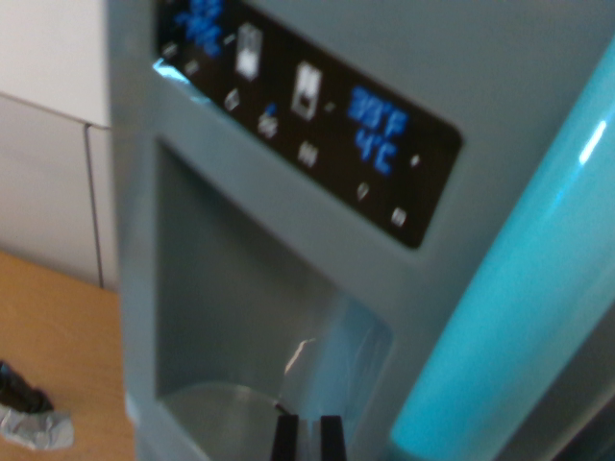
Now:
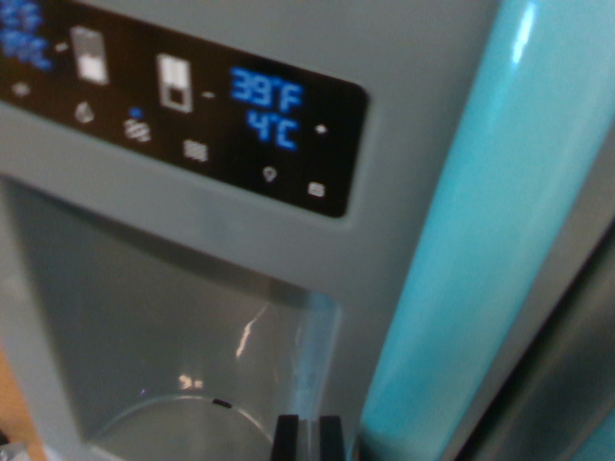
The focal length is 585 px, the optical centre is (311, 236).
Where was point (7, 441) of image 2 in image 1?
[51, 408]
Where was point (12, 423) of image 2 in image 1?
[58, 393]
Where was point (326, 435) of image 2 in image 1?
on the gripper
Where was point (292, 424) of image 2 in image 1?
on the gripper
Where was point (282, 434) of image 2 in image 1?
on the gripper
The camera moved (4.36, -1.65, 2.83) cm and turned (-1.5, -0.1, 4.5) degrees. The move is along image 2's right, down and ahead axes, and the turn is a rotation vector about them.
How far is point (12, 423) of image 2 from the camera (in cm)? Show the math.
Match in image 1: (58, 393)
Lens distortion: small
Corrected for the turn = (58, 393) rotated by (1.5, 0.1, -4.5) degrees = (73, 396)
Shift in x = 73 − 12 = 61 px
Pixels from centre = 73 − 311 = -238 px
Depth = (focal length × move right − pixels from centre × move ahead) / shift = (585 × 4.36 − (-238) × 2.83) / 61 = (2550.6 − (-673.54)) / 61 = 3224.14 / 61 = 52.9 cm
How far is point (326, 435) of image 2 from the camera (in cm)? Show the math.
Match in image 1: it moves with the camera, so can't triangulate
Depth by eye ≈ 13.2 cm
